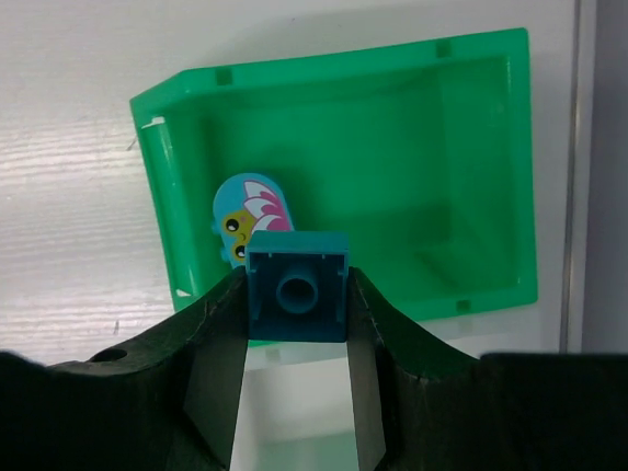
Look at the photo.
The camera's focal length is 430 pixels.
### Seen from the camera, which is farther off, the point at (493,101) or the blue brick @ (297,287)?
point at (493,101)

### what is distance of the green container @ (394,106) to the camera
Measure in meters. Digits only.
0.248

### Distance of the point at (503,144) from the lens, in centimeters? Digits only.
18.7

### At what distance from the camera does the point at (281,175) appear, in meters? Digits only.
0.255

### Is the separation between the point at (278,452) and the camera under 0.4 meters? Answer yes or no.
yes

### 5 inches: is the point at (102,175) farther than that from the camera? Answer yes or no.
yes

